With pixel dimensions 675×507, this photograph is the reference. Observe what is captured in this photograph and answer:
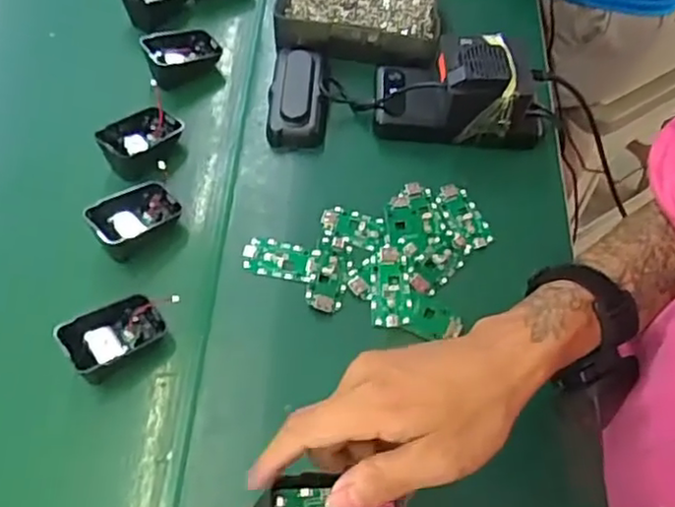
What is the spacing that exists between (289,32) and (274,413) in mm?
354

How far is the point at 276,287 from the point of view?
0.523 m

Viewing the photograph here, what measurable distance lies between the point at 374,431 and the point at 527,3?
0.741 metres

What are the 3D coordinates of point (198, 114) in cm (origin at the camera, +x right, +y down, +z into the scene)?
(-13.2, -13.2, 62.1)

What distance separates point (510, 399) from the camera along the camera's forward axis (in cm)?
33.6

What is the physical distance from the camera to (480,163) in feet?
1.962

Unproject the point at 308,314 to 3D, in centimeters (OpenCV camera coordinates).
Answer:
(-2.2, 4.7, 51.2)

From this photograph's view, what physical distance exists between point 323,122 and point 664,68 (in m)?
0.695

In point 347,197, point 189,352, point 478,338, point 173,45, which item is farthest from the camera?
point 173,45

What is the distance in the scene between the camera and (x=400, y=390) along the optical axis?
0.326 m

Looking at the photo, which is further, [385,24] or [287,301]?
[385,24]

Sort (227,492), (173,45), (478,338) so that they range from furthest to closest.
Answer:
(173,45) > (227,492) > (478,338)

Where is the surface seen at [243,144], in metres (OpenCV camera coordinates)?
(-0.084, -0.098, 0.583)

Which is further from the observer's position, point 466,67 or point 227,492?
point 466,67

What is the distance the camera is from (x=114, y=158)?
553mm

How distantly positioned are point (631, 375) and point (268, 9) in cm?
49.9

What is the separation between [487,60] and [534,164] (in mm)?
113

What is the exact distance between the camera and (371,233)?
549 mm

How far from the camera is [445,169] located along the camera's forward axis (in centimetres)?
59.1

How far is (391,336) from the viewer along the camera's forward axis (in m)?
0.505

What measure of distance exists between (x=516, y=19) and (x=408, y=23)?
0.321m

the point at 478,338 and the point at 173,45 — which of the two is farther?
the point at 173,45

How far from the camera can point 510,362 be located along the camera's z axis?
34.4 centimetres
